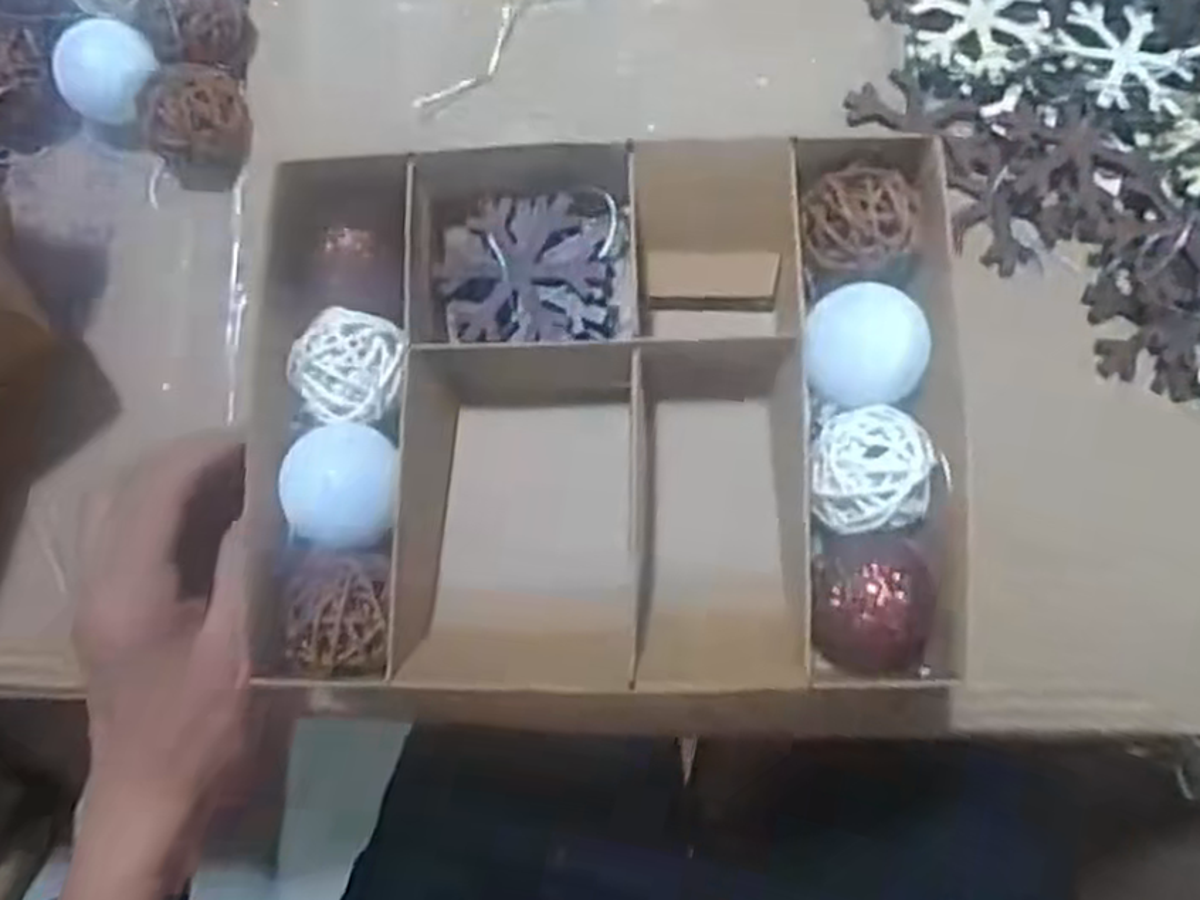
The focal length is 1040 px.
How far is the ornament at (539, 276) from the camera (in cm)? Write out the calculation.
Edge pixels: (436, 270), (615, 269)
Actual size ≈ 5.8 cm
Size in the image = √((615 - 436)² + (270 - 269)²) = 179 px
Distance = focal length × actual size / size in the image = 1040 × 5.8 / 179 = 33.7 cm
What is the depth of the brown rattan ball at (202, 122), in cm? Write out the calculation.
Edge pixels: (141, 116), (249, 116)
Actual size ≈ 4.2 cm
Size in the image = 249 - 141 = 108 px
Distance = focal length × actual size / size in the image = 1040 × 4.2 / 108 = 40.4 cm
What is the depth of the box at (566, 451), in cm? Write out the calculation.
Edge pixels: (249, 410), (964, 410)
Actual size ≈ 23.5 cm
Size in the image = 964 - 249 = 715 px
Distance = focal length × actual size / size in the image = 1040 × 23.5 / 715 = 34.2 cm
